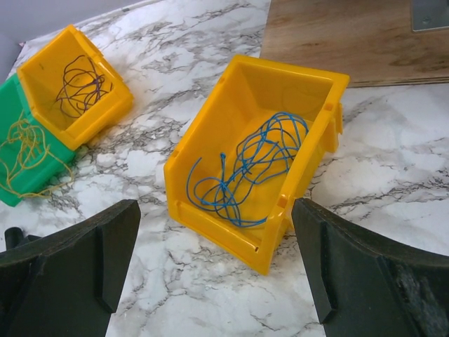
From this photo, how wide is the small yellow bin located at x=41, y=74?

That'd be about 0.125 metres.

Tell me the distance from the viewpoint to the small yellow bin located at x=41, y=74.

Close to 0.457 metres.

